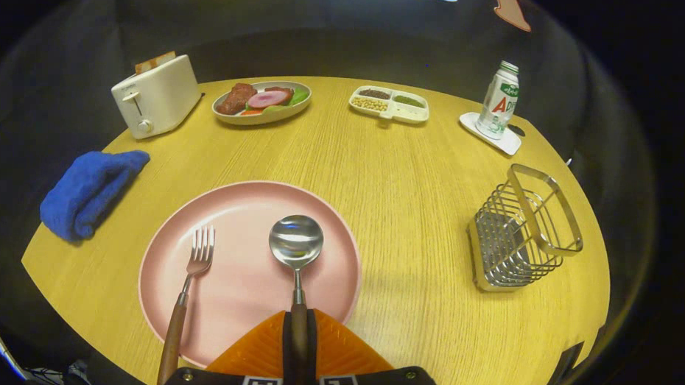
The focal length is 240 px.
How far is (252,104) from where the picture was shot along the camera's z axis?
409 mm

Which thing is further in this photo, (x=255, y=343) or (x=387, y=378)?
(x=255, y=343)

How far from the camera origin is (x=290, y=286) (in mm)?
183

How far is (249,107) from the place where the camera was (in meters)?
0.41

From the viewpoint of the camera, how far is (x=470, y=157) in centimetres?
36.5

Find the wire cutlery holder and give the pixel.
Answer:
(520, 235)

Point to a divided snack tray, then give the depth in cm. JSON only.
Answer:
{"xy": [389, 104], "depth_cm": 44.7}

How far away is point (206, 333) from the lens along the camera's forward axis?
13.8 centimetres

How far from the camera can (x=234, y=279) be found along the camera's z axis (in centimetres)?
18.2

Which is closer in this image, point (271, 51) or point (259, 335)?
point (259, 335)

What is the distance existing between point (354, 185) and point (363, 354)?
0.743 feet

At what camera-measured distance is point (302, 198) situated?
237 millimetres

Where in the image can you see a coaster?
(503, 142)

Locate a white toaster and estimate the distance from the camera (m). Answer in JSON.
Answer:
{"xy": [155, 96], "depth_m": 0.309}

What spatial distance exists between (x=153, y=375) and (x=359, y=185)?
32.2cm

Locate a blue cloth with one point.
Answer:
[89,191]

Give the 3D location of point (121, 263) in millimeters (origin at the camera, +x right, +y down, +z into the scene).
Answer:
(-246, 86, 175)

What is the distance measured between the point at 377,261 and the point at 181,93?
0.51m

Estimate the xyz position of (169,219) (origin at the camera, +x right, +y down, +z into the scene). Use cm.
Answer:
(-16.9, 2.7, 19.4)

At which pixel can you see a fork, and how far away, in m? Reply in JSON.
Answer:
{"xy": [186, 291], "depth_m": 0.153}

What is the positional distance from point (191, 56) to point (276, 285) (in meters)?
0.83

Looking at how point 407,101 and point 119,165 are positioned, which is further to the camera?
point 407,101

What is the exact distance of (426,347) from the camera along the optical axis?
15.0 cm
